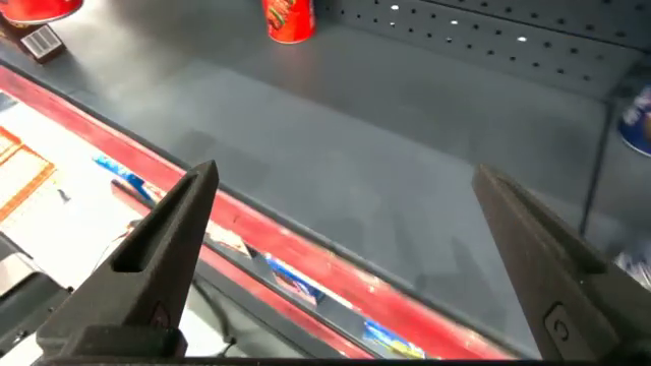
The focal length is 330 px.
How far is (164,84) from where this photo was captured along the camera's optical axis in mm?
403

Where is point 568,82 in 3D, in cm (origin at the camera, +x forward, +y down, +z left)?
(34.9, -10.6, -25.9)

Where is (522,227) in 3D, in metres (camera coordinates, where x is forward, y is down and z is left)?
(0.090, 0.012, -0.054)

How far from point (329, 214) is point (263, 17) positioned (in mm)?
321

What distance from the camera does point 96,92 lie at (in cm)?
40.3

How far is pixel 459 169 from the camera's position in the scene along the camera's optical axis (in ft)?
1.005

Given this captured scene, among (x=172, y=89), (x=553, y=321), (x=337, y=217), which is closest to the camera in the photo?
(x=553, y=321)

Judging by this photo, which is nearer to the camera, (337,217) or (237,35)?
(337,217)

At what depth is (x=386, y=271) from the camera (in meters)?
0.261

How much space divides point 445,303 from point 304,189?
0.495ft

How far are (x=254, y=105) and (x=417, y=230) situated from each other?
224 mm

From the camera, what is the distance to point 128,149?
367mm

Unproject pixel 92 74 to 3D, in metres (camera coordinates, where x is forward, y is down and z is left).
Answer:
(0.421, -0.138, 0.297)

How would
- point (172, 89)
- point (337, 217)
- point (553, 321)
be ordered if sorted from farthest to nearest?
point (172, 89), point (337, 217), point (553, 321)

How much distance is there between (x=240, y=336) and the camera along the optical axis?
0.998 metres

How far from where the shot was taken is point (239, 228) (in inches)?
12.81

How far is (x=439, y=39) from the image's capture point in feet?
1.336

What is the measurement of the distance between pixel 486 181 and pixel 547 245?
3.3 centimetres

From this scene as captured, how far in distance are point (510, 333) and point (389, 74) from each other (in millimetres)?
281

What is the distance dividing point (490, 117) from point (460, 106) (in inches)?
1.26

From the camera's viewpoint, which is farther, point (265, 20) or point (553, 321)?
point (265, 20)

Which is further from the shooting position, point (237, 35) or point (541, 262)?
point (237, 35)

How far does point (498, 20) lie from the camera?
367mm
